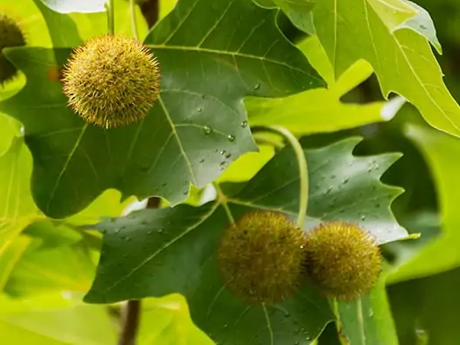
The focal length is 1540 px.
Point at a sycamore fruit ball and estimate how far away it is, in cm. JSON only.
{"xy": [112, 81], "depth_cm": 43.0}
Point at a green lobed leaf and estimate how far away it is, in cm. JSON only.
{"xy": [182, 114], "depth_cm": 45.6}
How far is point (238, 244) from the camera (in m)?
0.46
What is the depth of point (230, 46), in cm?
46.3
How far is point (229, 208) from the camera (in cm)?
48.0
